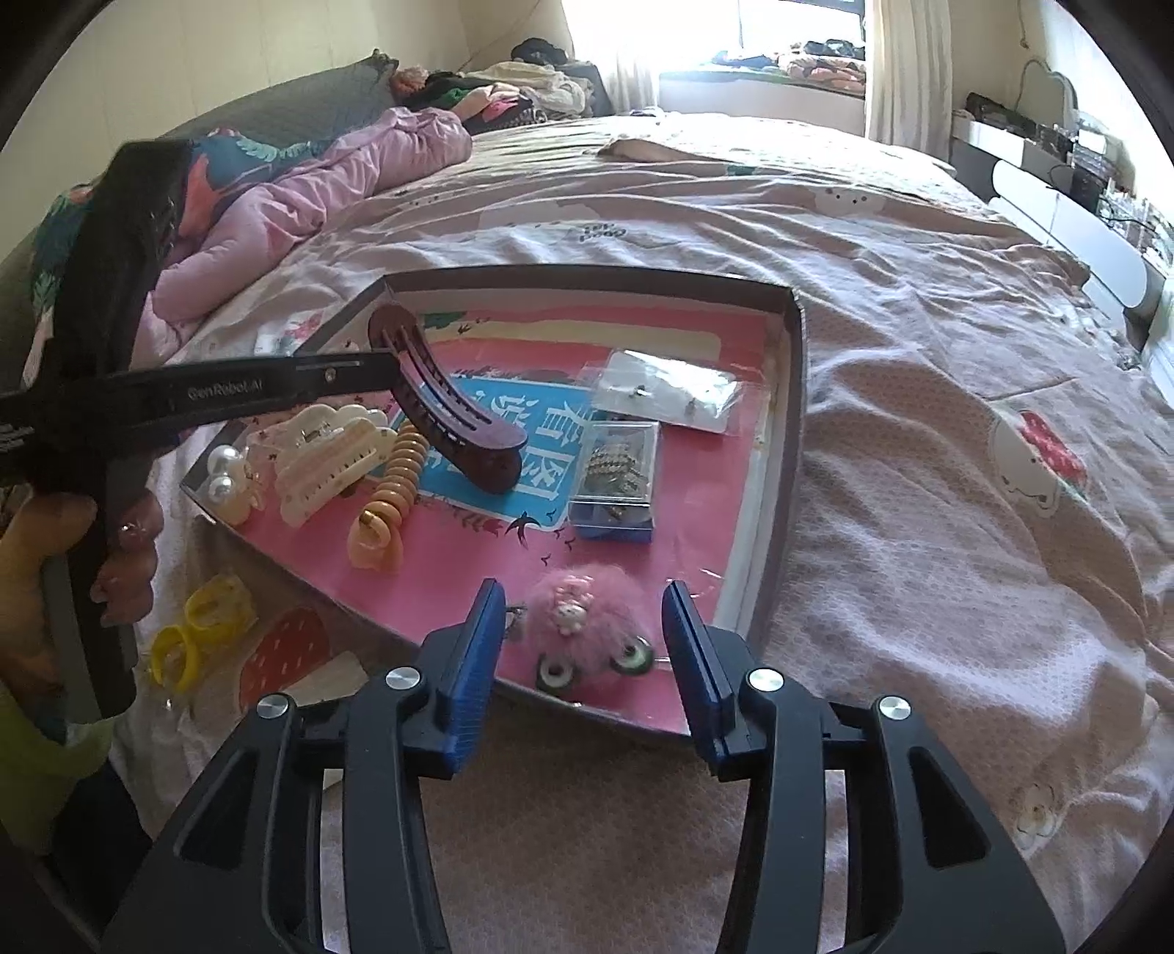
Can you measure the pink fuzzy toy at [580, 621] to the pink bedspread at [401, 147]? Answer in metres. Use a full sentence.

distance from the pink fuzzy toy at [580, 621] to the pink bedspread at [401, 147] is roughly 1.225 metres

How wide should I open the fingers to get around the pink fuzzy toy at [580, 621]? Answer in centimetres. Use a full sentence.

The real width of the pink fuzzy toy at [580, 621] is roughly 3.6 centimetres.

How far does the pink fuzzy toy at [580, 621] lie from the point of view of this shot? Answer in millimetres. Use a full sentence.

The camera is separated from the pink fuzzy toy at [580, 621] by 124 millimetres.

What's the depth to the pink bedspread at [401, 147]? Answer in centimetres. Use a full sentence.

The distance between the lens and the pink bedspread at [401, 147] is 83.8 centimetres.

